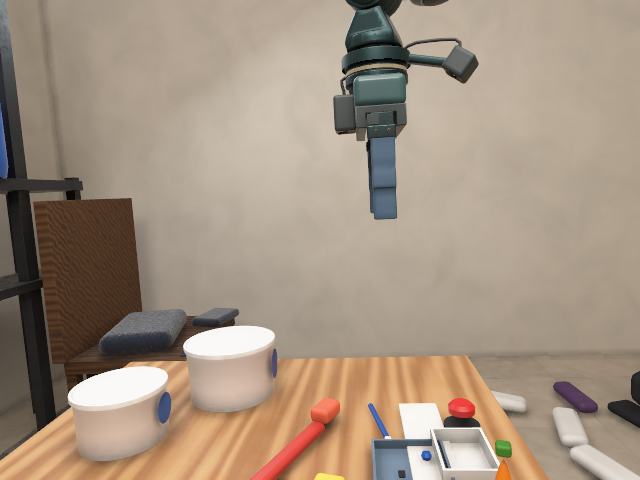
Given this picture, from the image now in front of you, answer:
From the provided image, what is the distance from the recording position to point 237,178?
2996mm

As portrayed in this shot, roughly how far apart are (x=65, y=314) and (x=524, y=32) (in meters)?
3.009

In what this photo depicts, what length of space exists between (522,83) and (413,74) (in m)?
0.677

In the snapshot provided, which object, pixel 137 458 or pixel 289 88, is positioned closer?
pixel 137 458

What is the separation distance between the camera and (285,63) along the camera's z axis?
288.7cm

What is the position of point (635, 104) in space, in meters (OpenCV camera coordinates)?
(1.943, -0.835, 2.739)

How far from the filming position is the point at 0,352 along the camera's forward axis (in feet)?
8.261

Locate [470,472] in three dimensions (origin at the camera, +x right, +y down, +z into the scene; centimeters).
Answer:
(20.5, 31.6, 60.5)

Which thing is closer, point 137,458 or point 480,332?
point 137,458

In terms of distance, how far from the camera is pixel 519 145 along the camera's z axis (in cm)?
282.2

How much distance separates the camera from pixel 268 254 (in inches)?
119.52

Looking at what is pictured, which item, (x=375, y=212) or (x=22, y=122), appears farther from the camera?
(x=22, y=122)

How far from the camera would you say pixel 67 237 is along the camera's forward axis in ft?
6.830

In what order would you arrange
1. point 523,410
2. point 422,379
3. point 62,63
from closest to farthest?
point 422,379
point 523,410
point 62,63

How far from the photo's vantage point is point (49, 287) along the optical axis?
1.990 m

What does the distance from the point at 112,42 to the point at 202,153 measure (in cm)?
94.3

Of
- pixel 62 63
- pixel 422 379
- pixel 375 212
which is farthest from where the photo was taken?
pixel 62 63

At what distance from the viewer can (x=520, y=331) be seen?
295.1 centimetres

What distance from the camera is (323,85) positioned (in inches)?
113.47

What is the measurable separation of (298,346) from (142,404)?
2407 millimetres

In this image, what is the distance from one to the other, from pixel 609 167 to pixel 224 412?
2892 millimetres

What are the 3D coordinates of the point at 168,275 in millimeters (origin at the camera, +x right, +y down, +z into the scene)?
(-1060, 248, 3112)

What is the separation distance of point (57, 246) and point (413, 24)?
93.83 inches
